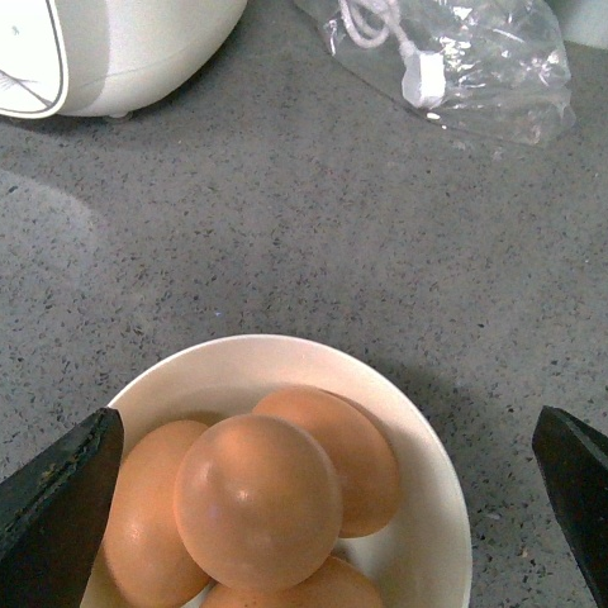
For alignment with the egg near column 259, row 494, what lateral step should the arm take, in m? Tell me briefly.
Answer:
0.012m left, roughly.
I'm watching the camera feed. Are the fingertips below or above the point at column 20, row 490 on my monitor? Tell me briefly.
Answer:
The fingertips appear above the point at column 20, row 490 in the picture.
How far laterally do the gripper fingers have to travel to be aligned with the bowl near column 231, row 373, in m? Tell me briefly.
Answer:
Looks like 0.025m left.
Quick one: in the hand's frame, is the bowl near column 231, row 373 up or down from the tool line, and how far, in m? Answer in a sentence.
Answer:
Shift 0.037m down.
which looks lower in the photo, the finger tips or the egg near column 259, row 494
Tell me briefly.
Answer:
The egg near column 259, row 494 is lower in the photo.
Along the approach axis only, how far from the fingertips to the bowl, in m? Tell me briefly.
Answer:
0.066m along the approach axis.
